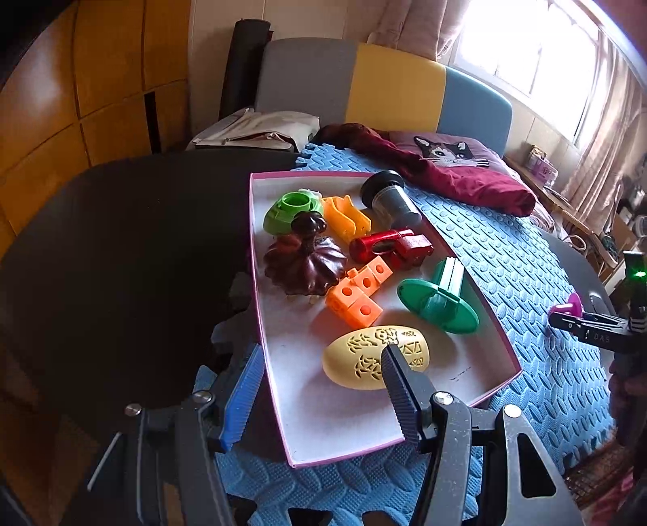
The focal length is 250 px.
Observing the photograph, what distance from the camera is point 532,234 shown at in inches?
15.37

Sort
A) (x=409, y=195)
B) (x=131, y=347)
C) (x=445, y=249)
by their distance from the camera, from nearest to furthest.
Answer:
(x=131, y=347)
(x=445, y=249)
(x=409, y=195)

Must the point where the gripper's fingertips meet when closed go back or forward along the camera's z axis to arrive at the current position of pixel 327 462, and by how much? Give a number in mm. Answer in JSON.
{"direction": "back", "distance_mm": 27}

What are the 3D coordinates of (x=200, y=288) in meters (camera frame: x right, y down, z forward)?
(-0.114, 0.005, 0.215)

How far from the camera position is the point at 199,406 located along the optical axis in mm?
70

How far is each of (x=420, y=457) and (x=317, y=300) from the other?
0.480 feet

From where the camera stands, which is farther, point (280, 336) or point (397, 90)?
point (397, 90)

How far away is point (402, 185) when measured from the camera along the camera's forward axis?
0.897ft

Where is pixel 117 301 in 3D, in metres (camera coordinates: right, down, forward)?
(-0.209, 0.019, 0.191)

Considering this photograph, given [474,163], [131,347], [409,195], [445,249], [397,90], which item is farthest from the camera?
[397,90]

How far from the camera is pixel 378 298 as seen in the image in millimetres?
212

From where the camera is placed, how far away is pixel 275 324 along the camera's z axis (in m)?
0.184

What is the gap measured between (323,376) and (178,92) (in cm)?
142.7

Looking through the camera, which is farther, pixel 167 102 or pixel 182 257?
pixel 167 102

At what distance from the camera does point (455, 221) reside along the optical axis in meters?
0.329

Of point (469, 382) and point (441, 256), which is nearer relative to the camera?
point (469, 382)

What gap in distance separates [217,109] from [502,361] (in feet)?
4.937

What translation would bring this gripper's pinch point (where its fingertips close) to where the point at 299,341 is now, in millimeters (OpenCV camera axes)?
(-16, 8, 46)

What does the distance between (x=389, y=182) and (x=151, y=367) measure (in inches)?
11.81

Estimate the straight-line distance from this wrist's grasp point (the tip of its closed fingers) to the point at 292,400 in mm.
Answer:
49

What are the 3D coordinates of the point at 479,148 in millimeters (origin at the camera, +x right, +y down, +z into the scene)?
(574, -486, 667)

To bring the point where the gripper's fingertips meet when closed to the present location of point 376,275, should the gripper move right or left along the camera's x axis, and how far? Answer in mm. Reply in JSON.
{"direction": "right", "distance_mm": 45}

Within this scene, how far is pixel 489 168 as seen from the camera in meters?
0.586

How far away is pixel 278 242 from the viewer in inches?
7.56

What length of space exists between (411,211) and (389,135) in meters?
0.778

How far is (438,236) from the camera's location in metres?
0.241

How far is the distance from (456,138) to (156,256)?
0.999 m
